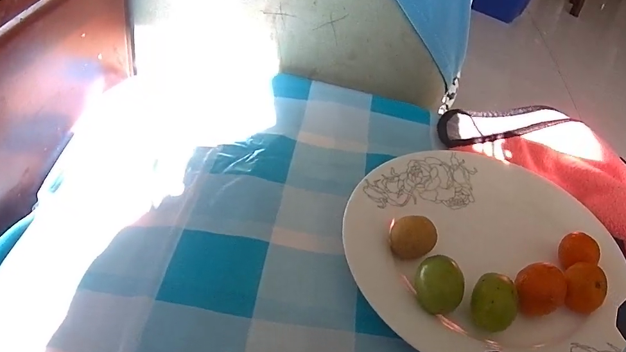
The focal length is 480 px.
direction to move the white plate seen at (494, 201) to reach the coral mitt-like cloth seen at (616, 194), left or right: right
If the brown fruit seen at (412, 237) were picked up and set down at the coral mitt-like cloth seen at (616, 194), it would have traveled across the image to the right.
